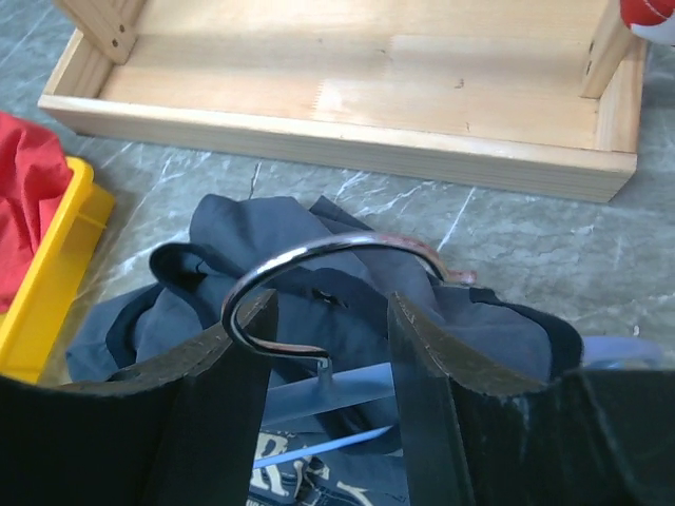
Out of the point at column 243, row 49 and the point at column 653, row 124, the one further from the camera is the point at column 243, row 49.
By my estimate, the point at column 220, row 76 is 0.463 m from the camera.
The distance of the point at column 622, row 35 from the point at column 243, row 49 is about 0.368 m.
